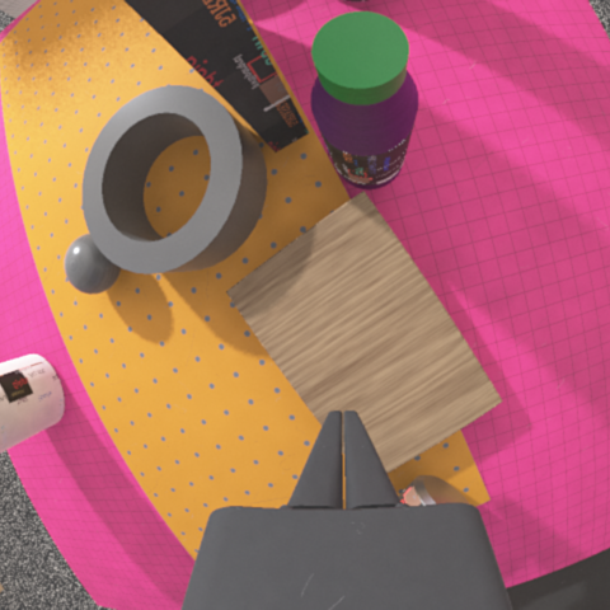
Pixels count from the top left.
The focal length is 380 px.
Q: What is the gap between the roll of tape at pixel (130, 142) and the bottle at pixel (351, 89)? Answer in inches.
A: approx. 1.7 inches
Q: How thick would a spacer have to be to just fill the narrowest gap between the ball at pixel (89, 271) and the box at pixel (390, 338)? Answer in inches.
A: approx. 3.3 inches
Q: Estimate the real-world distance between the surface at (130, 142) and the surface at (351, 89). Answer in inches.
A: approx. 6.7 inches
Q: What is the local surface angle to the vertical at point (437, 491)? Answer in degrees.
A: approx. 0 deg
